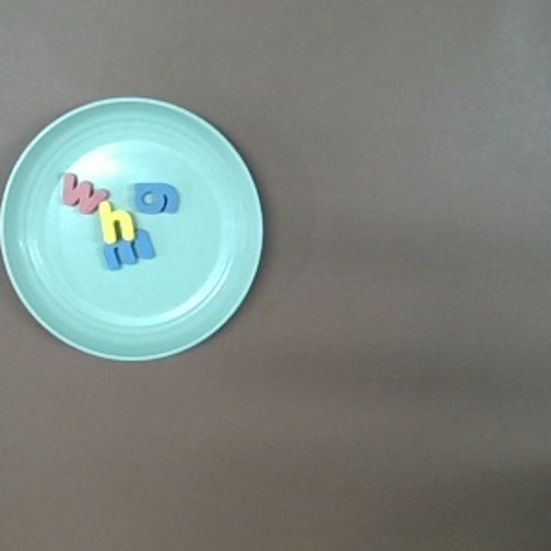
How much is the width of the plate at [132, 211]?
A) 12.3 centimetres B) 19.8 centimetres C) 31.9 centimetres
B
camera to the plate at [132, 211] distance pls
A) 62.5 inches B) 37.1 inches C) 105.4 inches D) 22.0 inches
D
